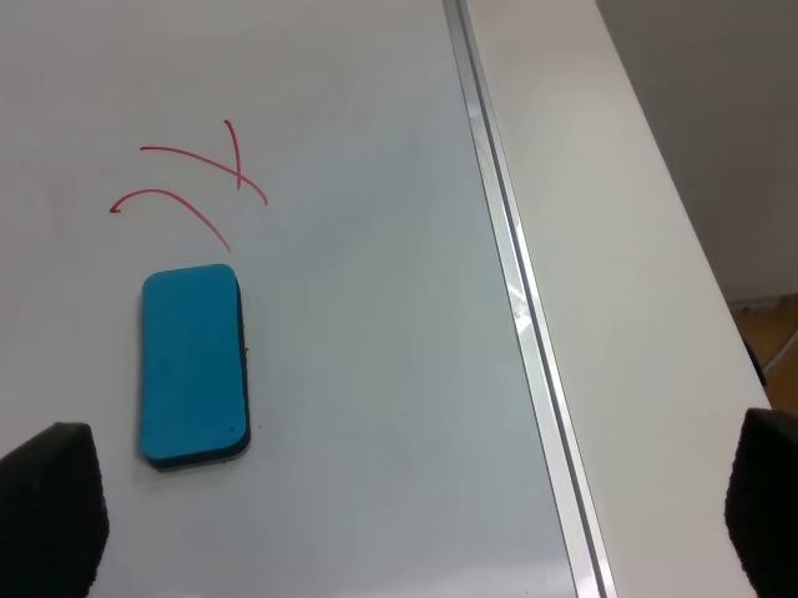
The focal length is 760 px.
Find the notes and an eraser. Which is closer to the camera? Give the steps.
Notes: at (238, 170), depth ≈ 52.1 cm
Eraser: at (190, 364), depth ≈ 39.8 cm
Comparison: 39.8 < 52.1
Answer: eraser
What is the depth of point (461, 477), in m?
0.39
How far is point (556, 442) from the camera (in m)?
0.40
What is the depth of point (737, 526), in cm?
12.1
